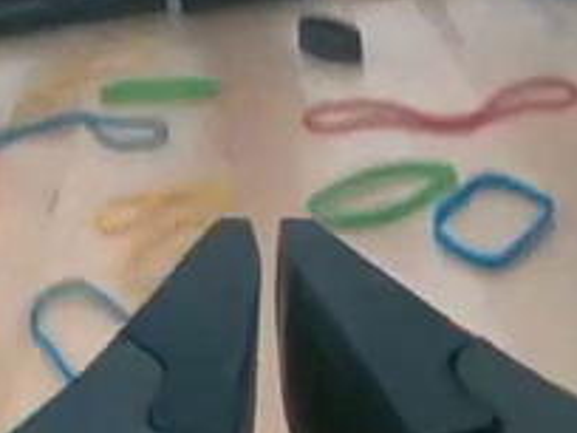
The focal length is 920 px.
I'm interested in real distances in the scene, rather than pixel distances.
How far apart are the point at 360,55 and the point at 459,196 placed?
182 mm

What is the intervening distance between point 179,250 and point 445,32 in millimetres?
283

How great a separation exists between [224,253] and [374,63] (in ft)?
1.658

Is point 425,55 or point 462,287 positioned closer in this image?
point 462,287

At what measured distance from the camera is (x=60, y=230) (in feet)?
1.495

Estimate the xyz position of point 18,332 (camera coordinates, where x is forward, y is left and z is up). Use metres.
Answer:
(0.386, 0.115, -0.049)

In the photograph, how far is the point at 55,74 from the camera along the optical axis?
640 millimetres

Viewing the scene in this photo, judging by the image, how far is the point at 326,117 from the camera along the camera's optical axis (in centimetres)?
53.1

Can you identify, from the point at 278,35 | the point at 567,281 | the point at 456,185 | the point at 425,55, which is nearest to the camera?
the point at 567,281

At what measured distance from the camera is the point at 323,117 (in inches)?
20.94

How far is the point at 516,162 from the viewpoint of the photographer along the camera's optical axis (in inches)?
18.34

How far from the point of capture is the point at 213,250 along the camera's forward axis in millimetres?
97

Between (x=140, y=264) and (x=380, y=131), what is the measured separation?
163 mm

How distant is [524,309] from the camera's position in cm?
37.0

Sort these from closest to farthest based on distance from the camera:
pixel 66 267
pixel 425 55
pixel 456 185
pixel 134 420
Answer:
1. pixel 134 420
2. pixel 66 267
3. pixel 456 185
4. pixel 425 55

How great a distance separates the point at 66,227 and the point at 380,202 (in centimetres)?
15.5

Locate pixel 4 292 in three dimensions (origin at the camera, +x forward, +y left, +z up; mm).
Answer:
(414, 131, -35)

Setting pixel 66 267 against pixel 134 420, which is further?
pixel 66 267

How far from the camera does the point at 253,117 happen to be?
541mm

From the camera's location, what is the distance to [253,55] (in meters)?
0.625

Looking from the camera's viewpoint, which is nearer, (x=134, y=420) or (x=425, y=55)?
(x=134, y=420)

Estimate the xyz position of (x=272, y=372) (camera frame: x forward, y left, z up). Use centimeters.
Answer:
(35.2, 0.7, -5.7)

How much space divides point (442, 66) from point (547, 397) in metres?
0.522
